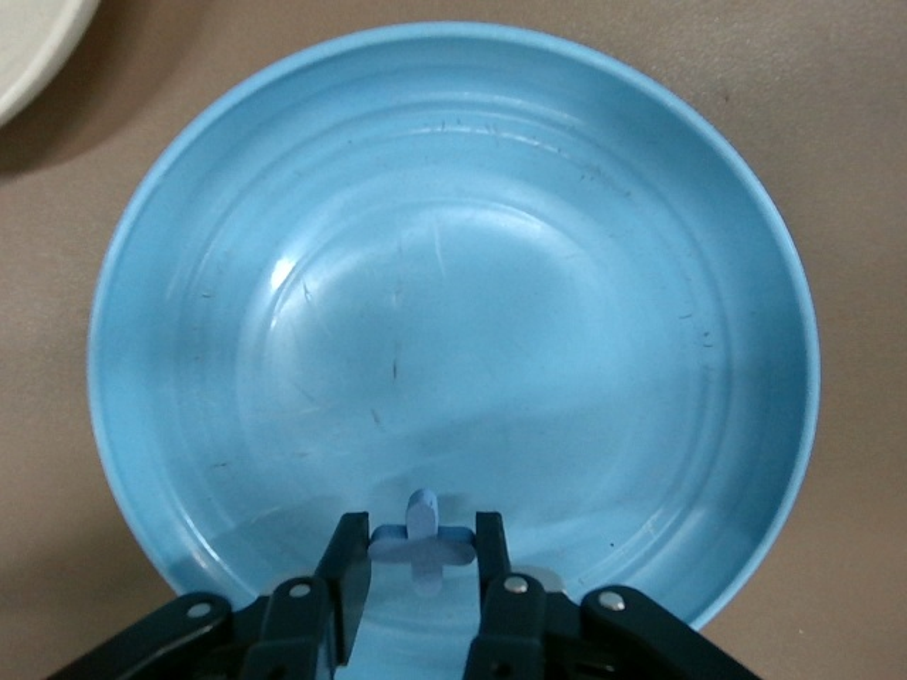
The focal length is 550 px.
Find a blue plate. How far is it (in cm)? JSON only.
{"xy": [454, 213], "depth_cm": 15.6}
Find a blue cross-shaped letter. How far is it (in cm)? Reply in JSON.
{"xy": [421, 539], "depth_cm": 14.9}
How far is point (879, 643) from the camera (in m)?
0.192
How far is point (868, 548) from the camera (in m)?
0.184
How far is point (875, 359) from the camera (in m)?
0.168
